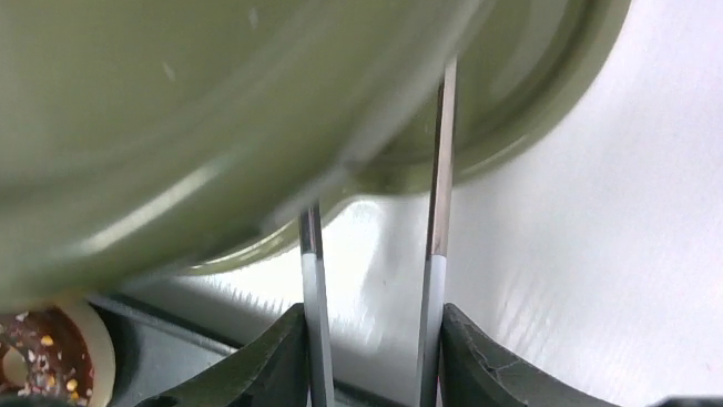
Sideways, where's the chocolate donut compared to the fingertips?
(A) left 0.141 m
(B) right 0.141 m
(A) left 0.141 m
Compute the distance along the gripper's forward axis from the finger tips to the chocolate donut.
0.006 m
